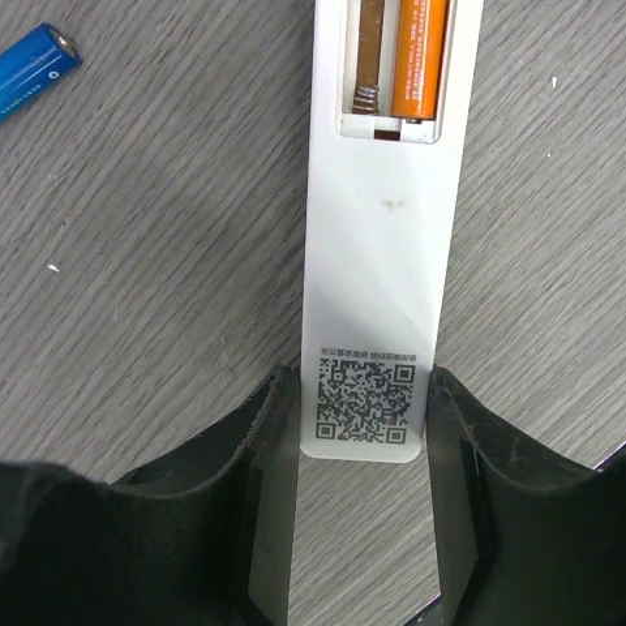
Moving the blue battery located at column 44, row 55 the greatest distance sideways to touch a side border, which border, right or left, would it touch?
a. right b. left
a
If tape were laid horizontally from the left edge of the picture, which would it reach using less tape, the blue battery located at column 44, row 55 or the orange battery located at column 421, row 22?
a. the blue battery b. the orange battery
a
